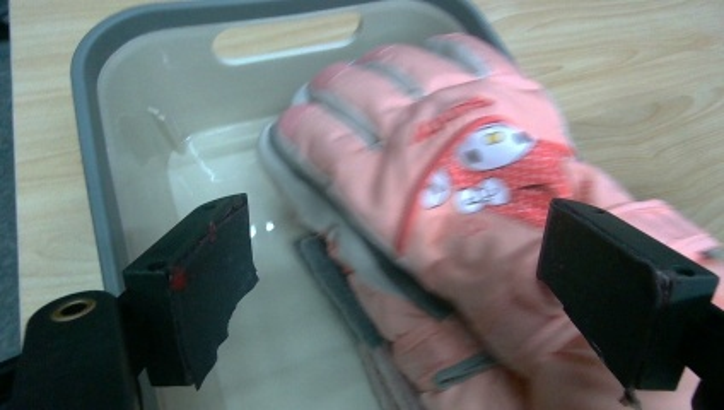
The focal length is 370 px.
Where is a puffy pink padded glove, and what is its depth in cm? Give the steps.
Pixel: (419, 156)
Edges: (386, 336), (564, 135)
Span in the image = √((564 − 386)² + (336 − 135)²) = 268 px
True span ≈ 9.5 cm
Depth = focal length × true span ÷ span in the image = 370 × 9.5 ÷ 268 = 13.1 cm
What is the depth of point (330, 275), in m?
0.20
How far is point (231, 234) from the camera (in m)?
0.09
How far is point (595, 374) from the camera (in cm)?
8.5
